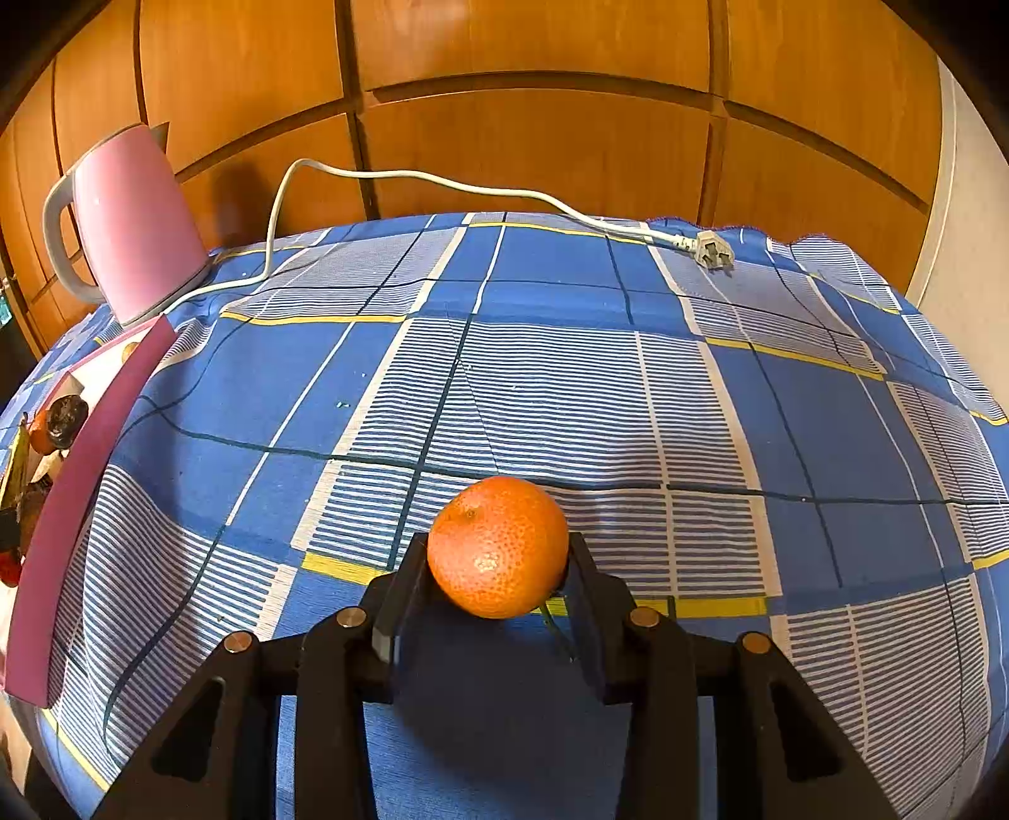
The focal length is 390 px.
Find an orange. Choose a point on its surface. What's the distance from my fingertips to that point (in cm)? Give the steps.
Where the fingertips would meet: pixel (499, 547), depth ≈ 12.9 cm
Orange: pixel (499, 539), depth ≈ 9.5 cm
Forward = object depth − fingertip depth = 9.5 − 12.9 = -3.4 cm
Right of the fingertips ≈ -0.1 cm
Down from the fingertips ≈ -1.2 cm
Distance = √(forward² + right² + down²) = √((-3.4)² + (-0.1)² + (-1.2)²) = 3.6 cm
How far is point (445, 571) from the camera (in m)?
0.097
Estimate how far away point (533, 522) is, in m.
0.098
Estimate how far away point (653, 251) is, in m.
0.289
